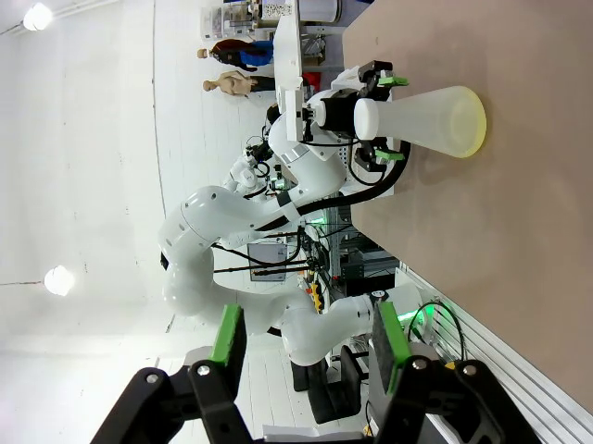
d_depth(the spot at <150, 166>, the flask @ <422, 117>) (m)	4.2
the spot at <249, 106> depth (m)	4.8
line length the spot at <75, 134> to the flask @ <422, 117> (m)	5.2
the spot at <103, 351>/the spot at <264, 320> farther from lens	spot at <103, 351>
distance camera to the spot at <527, 284> (m)	0.3
measured depth of the spot at <75, 134> (m)	4.0
